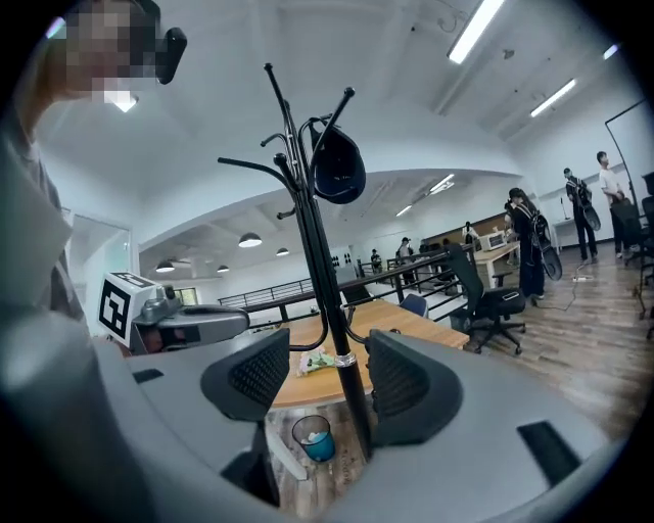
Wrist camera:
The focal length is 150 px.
**Question:** the depth at the spot at pixel (243, 272)? Report lengths in meters. No need to be exact. Leave out the unit.
**Answer:** 5.8

**Question:** Of the two, the spot at pixel (292, 214) and the spot at pixel (335, 374), which is closest to the camera?
**Answer:** spot at pixel (292, 214)

**Question:** Can you tell me which is farther away, the spot at pixel (304, 323) or the spot at pixel (317, 149)?
**Answer:** spot at pixel (304, 323)

**Question:** Measure the straight-line distance from the spot at pixel (335, 374) to the spot at pixel (243, 272). Report lengths in meters. No need to be exact. Leave out the unit.
**Answer:** 6.3

**Question:** Is the spot at pixel (184, 276) nearer the camera than the spot at pixel (454, 262), or is it the reverse?
**Answer:** spot at pixel (454, 262)

